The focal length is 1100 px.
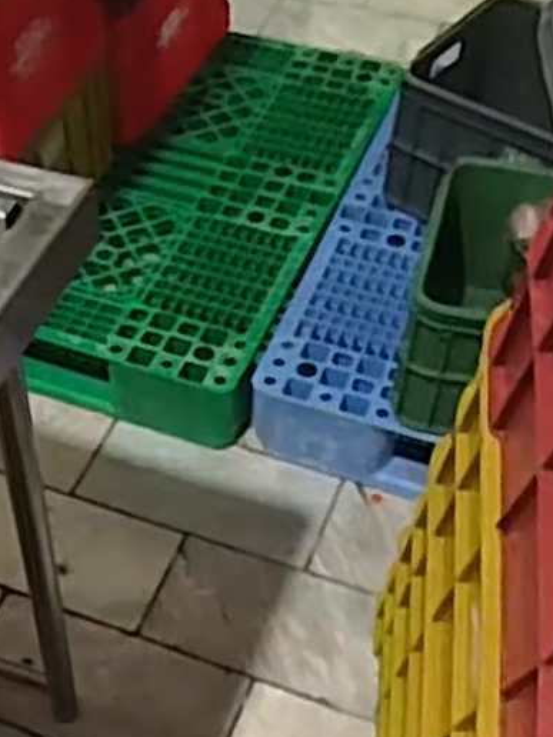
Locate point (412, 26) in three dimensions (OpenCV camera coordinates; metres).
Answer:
(0.302, -0.777, 2.679)

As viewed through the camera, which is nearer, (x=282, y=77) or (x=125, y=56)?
(x=125, y=56)

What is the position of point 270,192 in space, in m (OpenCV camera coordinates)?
(-0.015, -0.322, 2.093)

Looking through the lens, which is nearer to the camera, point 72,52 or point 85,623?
point 85,623

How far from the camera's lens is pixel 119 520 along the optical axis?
1.761m

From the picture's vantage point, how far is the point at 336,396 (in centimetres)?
172.8

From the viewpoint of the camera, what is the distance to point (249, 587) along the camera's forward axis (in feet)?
5.326

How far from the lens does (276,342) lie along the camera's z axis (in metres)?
1.813

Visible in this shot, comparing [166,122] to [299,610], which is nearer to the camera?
[299,610]

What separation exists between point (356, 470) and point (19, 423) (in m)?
0.814

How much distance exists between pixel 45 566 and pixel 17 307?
0.472m

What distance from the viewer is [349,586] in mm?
1640

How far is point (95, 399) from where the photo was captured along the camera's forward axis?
5.999 feet

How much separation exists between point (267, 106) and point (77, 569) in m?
1.072

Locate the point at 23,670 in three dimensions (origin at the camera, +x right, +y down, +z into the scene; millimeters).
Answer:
(-360, 430, 1502)

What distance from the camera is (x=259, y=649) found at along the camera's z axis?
61.18 inches

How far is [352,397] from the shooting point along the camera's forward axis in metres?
1.730

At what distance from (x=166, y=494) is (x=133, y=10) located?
0.902 meters

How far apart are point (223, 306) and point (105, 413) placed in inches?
10.61

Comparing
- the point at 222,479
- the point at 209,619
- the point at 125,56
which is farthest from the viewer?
the point at 125,56

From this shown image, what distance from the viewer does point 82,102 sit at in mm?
1958

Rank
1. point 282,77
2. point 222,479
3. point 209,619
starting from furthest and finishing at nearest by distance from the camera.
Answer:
point 282,77, point 222,479, point 209,619

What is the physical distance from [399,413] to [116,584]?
50.8cm
